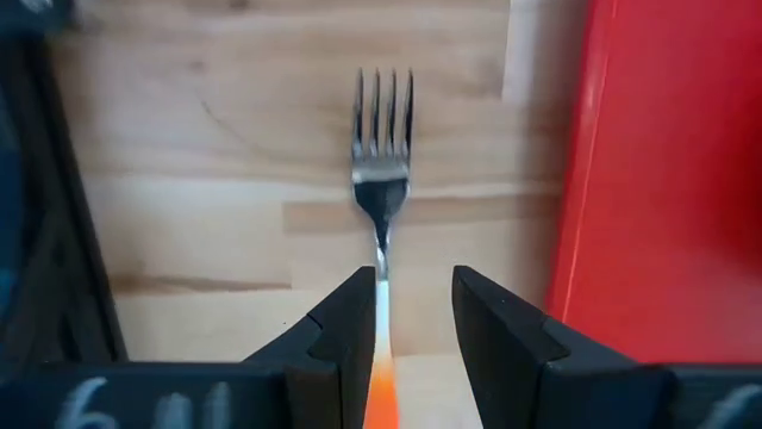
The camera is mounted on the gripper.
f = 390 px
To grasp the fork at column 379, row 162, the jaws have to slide left.
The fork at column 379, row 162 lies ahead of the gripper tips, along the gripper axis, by 76 millimetres.
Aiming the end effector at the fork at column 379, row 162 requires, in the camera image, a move up.
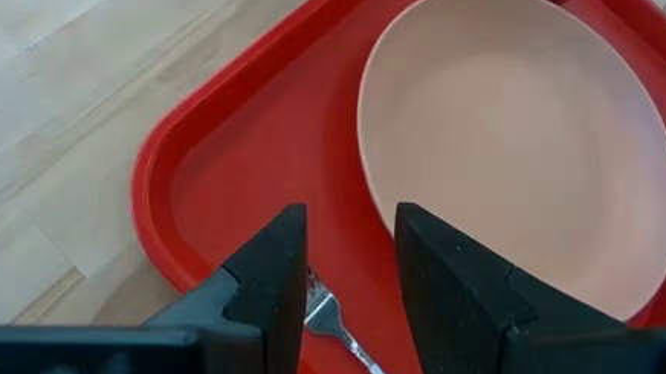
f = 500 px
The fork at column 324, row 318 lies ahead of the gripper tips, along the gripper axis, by 147 millimetres.
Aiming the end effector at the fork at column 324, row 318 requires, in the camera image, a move down.
